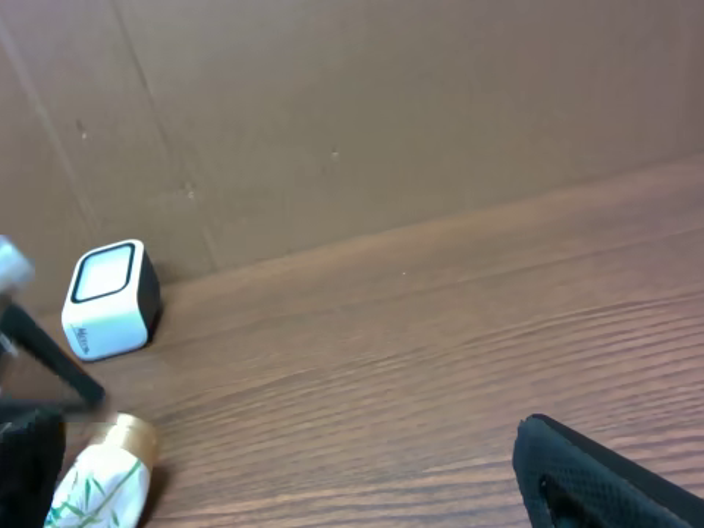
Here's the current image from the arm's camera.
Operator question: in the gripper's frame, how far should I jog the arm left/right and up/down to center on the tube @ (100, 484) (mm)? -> left 116 millimeters, down 173 millimeters
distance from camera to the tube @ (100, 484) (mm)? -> about 289 millimeters
